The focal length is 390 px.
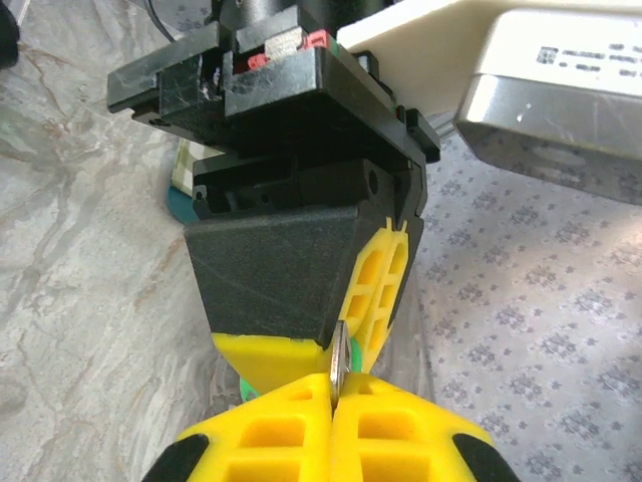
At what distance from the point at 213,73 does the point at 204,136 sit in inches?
0.82

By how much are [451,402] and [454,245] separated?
0.303 meters

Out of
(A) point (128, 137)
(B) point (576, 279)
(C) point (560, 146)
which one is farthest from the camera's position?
(B) point (576, 279)

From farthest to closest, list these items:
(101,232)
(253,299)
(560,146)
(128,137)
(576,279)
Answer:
(576,279) > (128,137) > (101,232) > (253,299) > (560,146)

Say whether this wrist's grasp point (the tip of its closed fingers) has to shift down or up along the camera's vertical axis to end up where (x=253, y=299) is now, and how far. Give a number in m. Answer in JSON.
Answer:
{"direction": "up", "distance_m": 0.020}

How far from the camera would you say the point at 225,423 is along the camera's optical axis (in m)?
0.068

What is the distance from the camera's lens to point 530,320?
0.666 meters

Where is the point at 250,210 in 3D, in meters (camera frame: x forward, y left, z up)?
(0.115, 0.021, 0.009)

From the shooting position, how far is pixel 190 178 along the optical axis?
0.495 metres

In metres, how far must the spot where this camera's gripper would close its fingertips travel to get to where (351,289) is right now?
0.025

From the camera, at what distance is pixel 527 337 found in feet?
2.175

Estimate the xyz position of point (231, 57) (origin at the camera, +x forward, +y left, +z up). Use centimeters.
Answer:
(8.4, 2.0, 3.9)

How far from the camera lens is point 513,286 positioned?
2.300ft

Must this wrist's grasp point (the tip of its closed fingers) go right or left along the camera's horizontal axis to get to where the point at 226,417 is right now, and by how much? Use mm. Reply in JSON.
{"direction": "left", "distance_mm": 18}

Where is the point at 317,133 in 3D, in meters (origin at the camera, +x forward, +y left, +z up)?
(0.090, 0.001, 0.025)

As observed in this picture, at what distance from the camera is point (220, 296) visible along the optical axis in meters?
0.111

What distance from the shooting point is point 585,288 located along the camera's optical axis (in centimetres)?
61.9

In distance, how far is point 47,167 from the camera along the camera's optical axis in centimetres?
39.8

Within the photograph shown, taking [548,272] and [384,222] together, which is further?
[548,272]

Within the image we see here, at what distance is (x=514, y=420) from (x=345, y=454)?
28.27 inches

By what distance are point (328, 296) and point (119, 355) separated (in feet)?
1.227

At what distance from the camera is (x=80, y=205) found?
408mm

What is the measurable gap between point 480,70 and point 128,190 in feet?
1.478

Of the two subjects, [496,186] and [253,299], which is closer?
[253,299]

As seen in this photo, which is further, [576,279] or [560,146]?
[576,279]

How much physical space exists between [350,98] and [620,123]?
0.160ft

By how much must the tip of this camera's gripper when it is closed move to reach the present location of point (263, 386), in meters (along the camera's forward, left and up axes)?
(0.020, 0.018, -0.007)
